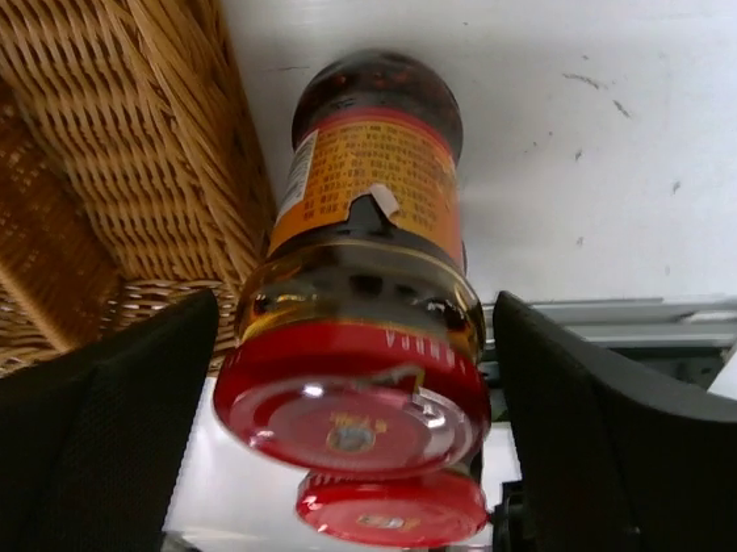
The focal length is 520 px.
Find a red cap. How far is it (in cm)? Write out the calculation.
Position in the image: (435, 509)
Opposite edges: (297, 513), (485, 507)
Span in pixels = √((485 - 297)² + (513 - 507)²) = 188 px
Physical span ≈ 6.2 cm
Distance from the camera = focal length × physical span / span in pixels = 520 × 6.2 / 188 = 17.1 cm
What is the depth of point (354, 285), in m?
0.112
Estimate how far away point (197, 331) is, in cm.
13.4
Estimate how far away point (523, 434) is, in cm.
11.9
